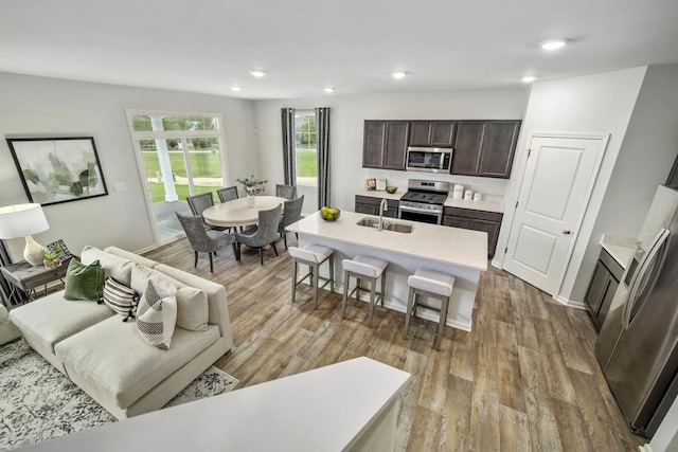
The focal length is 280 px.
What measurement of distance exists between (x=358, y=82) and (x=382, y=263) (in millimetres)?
2424

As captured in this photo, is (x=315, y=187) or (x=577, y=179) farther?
(x=315, y=187)

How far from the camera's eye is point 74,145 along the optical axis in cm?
377

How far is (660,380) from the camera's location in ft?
6.27

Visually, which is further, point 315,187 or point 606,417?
point 315,187

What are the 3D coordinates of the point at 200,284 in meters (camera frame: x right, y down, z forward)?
(-1.24, 0.52, 2.54)

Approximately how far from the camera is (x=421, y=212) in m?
4.77

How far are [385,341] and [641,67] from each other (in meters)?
3.58

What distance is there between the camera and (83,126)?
12.6ft

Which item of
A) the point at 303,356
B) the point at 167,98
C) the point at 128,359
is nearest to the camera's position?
the point at 128,359

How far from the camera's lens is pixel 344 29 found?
69.7 inches

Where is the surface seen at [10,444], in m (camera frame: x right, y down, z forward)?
(-2.29, 1.52, 1.98)

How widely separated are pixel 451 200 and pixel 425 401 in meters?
3.37

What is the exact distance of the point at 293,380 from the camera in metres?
0.75

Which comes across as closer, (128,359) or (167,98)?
(128,359)

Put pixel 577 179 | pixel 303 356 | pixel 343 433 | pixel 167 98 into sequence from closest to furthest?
pixel 343 433 < pixel 303 356 < pixel 577 179 < pixel 167 98

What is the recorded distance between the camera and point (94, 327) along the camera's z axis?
2.36m

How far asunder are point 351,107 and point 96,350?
17.0ft

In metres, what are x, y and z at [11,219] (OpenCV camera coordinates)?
(-3.30, -0.06, 2.86)

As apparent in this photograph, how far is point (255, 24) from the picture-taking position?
171cm

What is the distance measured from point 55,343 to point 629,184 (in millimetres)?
5547

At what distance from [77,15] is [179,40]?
575 millimetres

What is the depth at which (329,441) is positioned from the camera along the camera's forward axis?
0.57 m
